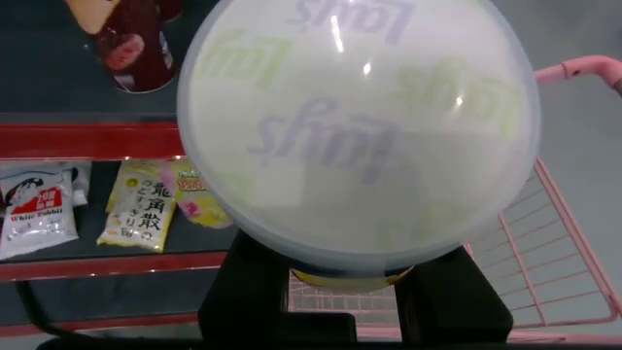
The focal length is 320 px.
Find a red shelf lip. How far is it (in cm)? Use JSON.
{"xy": [123, 141], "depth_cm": 31.8}
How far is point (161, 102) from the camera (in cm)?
32.2
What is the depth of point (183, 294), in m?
1.00
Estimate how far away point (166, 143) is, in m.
0.33
